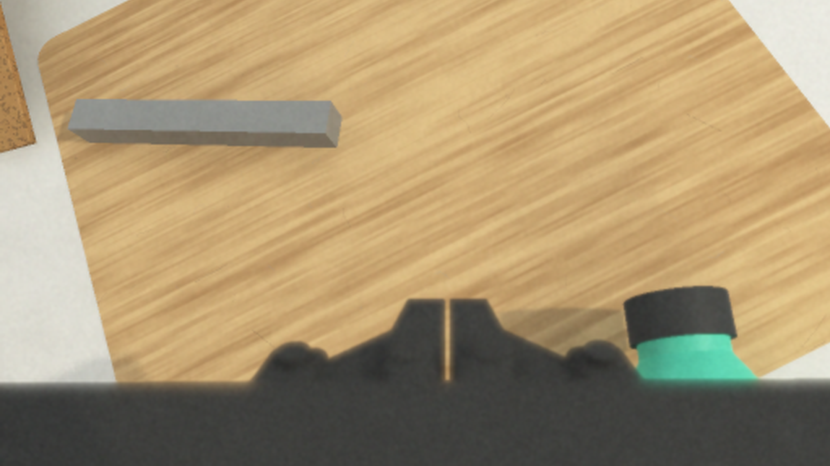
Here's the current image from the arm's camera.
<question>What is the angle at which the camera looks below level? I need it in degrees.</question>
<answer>68</answer>
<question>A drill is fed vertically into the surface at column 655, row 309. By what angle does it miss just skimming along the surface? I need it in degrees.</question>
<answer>58</answer>
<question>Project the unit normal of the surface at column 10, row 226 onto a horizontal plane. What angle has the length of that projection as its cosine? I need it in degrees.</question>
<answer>90</answer>
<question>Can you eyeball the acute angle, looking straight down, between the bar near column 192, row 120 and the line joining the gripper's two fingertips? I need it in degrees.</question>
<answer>6</answer>
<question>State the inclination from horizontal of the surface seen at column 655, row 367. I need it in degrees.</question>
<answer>53</answer>
